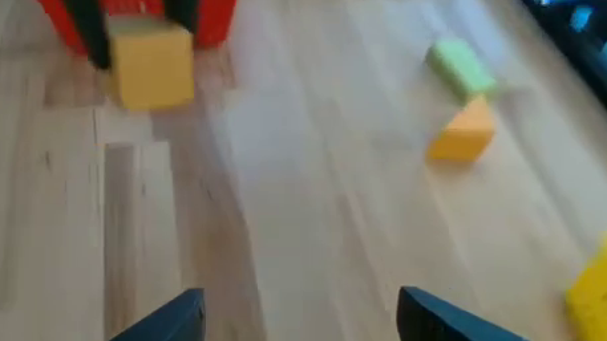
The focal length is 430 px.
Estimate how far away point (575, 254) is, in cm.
29.2
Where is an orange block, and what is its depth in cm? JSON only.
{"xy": [462, 139], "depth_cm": 30.9}
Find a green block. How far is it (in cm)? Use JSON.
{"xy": [453, 60], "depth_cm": 36.6}
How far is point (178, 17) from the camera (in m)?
0.171
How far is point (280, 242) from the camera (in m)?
0.276
